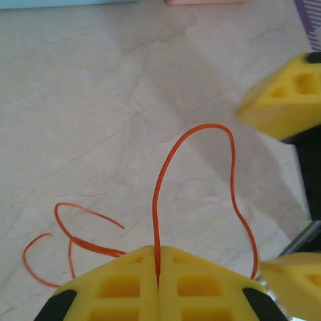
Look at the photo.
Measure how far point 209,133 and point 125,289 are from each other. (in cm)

32.7 cm

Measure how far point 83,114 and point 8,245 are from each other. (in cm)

14.9 cm

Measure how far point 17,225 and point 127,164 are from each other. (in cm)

12.9 cm

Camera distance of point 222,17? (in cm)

43.9 cm

